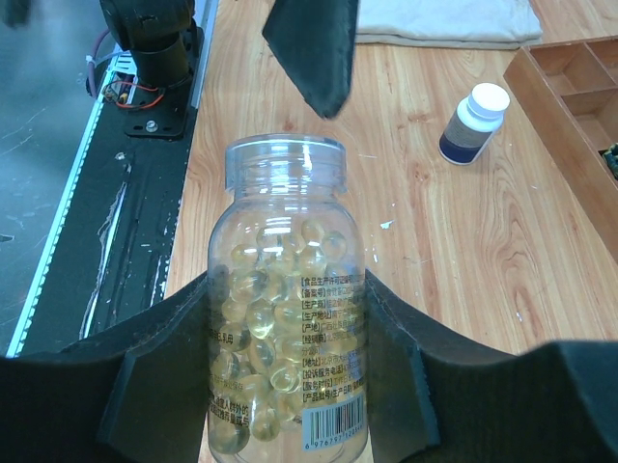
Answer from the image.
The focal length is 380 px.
Prompt: Set the gripper width for the white cap seen at (488,100): how wide is it?
Response: roughly 3.9 cm

Prompt: closer one? the wooden grid tray seen at (563,82) / the white cap seen at (488,100)
Response: Going with the white cap.

Prompt: Jaw opening for the vial seen at (477,120)?
Response: Somewhere near 4.8 cm.

Prompt: how long the vial seen at (477,120) in real life
Response: Estimated 9.5 cm.

Prompt: Of the beige cloth seen at (496,24) and the vial seen at (477,120), which lies nearer to the camera?
Response: It's the vial.

